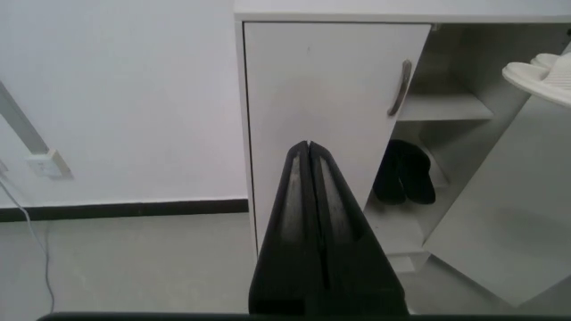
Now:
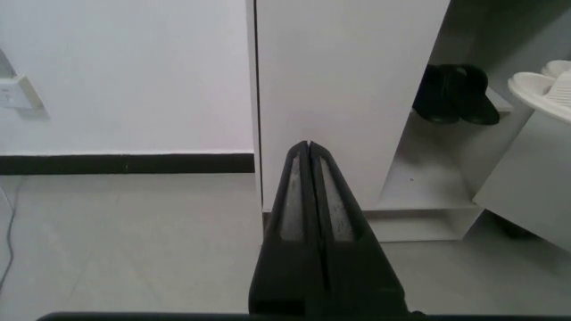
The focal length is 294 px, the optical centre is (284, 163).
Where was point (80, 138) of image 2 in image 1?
[100, 192]
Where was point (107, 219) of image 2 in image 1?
[128, 260]
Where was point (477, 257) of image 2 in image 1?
[427, 285]
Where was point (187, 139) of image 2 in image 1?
[192, 190]
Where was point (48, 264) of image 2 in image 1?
[84, 302]
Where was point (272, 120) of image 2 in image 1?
[265, 215]
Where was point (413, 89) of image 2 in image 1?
[368, 192]
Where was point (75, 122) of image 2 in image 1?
[96, 181]
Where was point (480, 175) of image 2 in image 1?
[428, 227]
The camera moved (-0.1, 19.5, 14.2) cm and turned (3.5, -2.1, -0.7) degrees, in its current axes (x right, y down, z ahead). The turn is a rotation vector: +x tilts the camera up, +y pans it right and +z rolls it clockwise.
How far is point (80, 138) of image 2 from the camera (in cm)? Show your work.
Match in image 1: (100, 192)
Lens distortion: small
Corrected for the turn = (100, 192) rotated by (-3.5, 2.1, 0.7) degrees = (113, 207)
Parallax in y = 207 - 138 = 69 px
Pixels from centre = 207 - 163 = 44 px
Depth = (focal length × move down - pixels from centre × move ahead) / parallax = (294 × 19.5 - 44 × 14.2) / 69 = (5733 - 624.8) / 69 = 5108.2 / 69 = 74.0 cm
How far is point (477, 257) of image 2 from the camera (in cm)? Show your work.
Match in image 1: (427, 285)
Lens distortion: small
Corrected for the turn = (427, 285) rotated by (-3.5, 2.1, 0.7) degrees = (443, 311)
Parallax in y = 311 - 257 = 54 px
Pixels from centre = 311 - 163 = 148 px
Depth = (focal length × move down - pixels from centre × move ahead) / parallax = (294 × 19.5 - 148 × 14.2) / 54 = (5733 - 2101.6) / 54 = 3631.4 / 54 = 67.2 cm
